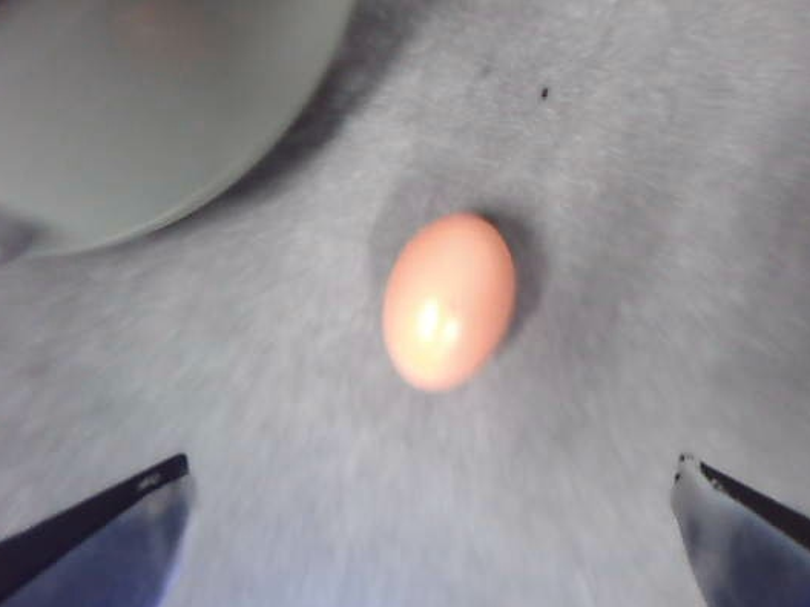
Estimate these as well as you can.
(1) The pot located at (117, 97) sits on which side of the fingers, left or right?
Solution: Horizontally, the pot is offset from the gripper to the left.
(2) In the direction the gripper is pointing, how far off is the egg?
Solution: Projected onto the approach axis, the distance from the fingertips to the egg comes to 9.6 centimeters.
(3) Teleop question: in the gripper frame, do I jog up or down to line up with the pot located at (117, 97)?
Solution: In the gripper's own frame, the vertical direction toward the pot located at (117, 97) is up.
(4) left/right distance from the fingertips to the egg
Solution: Laterally, the egg lies away from the gripper tips by 0.5 centimeters to the right.
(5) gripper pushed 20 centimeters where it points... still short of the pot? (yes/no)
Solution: No
